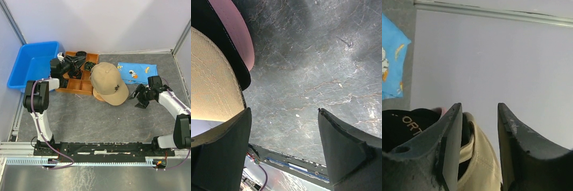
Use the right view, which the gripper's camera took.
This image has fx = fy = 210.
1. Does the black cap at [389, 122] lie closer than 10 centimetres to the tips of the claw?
nope
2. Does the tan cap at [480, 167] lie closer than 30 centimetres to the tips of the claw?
yep
